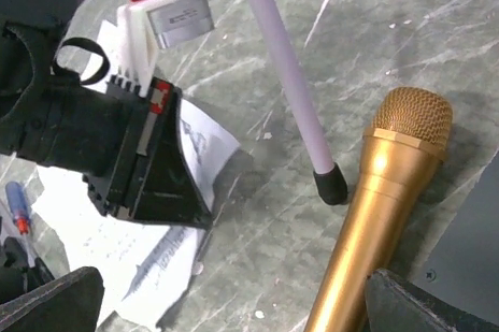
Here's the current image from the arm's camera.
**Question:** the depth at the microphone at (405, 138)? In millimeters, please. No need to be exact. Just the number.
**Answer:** 253

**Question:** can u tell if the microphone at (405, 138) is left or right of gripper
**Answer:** right

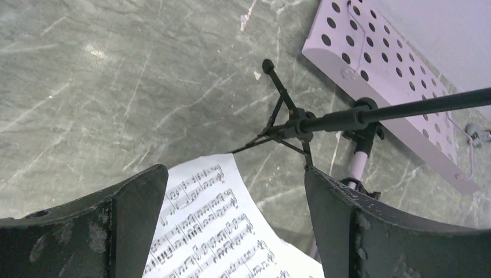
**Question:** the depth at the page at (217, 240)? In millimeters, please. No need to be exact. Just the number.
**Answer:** 314

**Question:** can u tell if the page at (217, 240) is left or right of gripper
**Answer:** left

